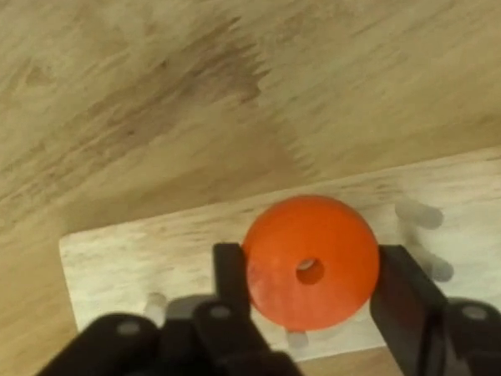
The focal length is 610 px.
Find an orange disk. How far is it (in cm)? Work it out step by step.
Pixel: (312, 231)
Edge pixels: (302, 195), (323, 329)
Apparent span = sqrt((323 - 302)**2 + (329 - 195)**2) = 136 px
Physical span ~ 3.6 cm
Depth = focal length * physical span / apparent span = 610 * 3.6 / 136 = 16.1 cm
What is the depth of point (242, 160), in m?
0.198
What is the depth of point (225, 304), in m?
0.128
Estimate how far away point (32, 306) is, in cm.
20.8
